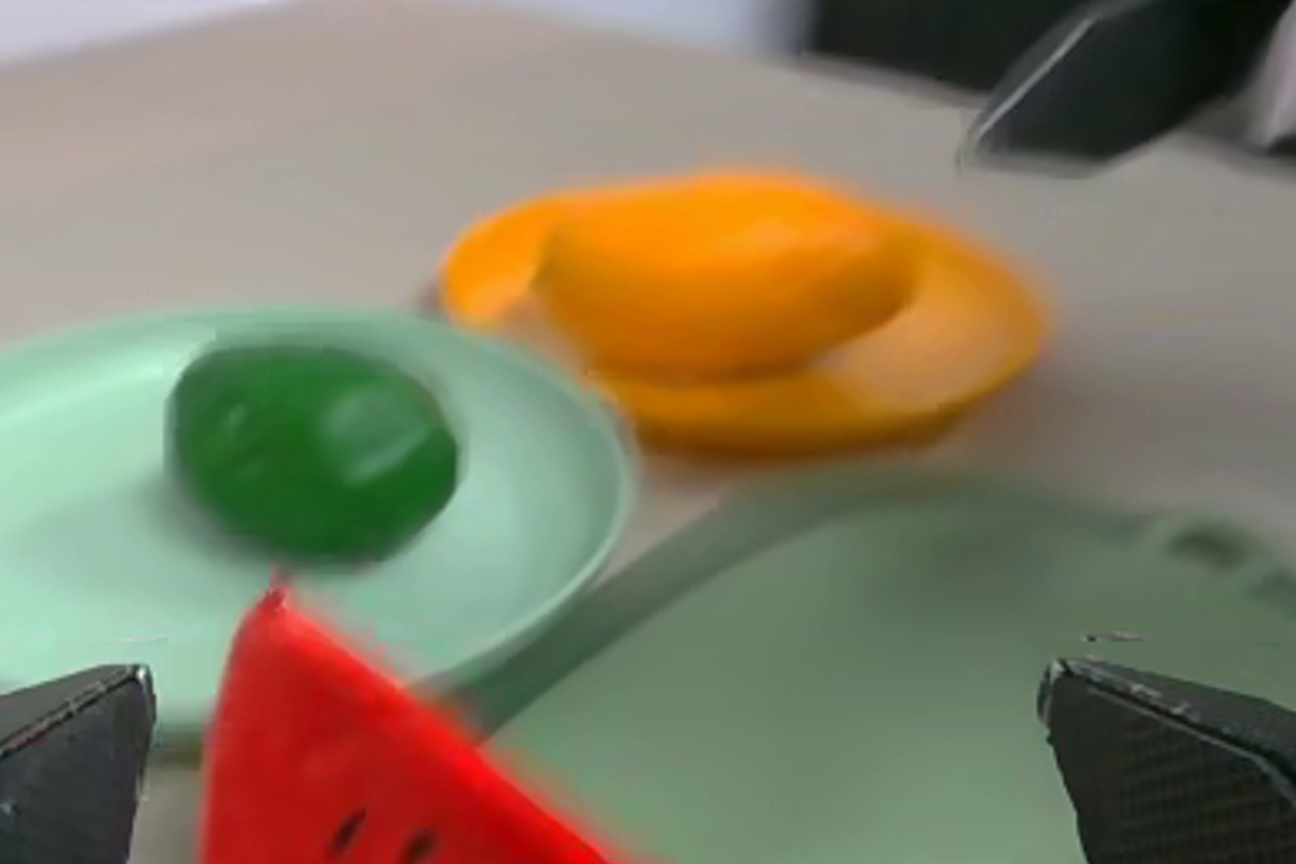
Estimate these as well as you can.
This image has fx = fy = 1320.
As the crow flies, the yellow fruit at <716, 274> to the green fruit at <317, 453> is 14.2cm.
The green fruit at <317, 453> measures 6.8cm across.
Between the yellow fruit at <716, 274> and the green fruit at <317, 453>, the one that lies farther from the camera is the yellow fruit.
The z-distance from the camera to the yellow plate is 41.7cm.
